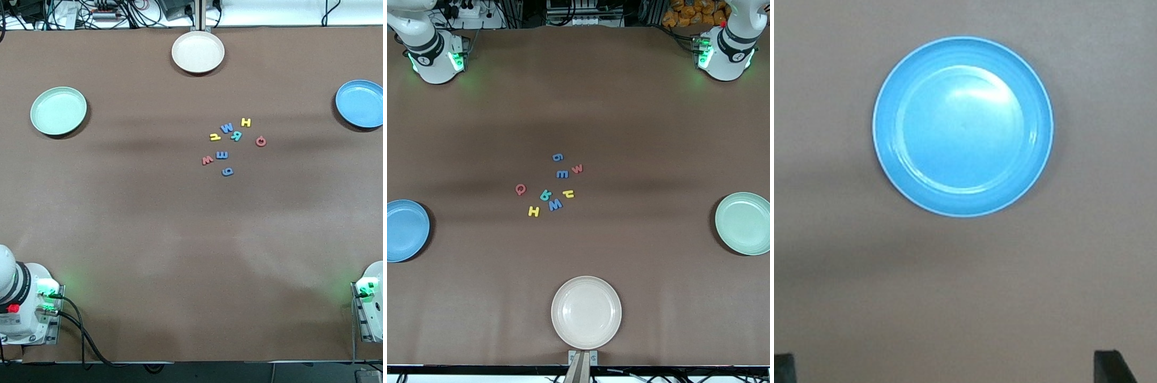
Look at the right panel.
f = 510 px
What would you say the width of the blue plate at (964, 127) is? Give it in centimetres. 19.9 centimetres
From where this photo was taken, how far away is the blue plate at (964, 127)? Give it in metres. 0.572 metres
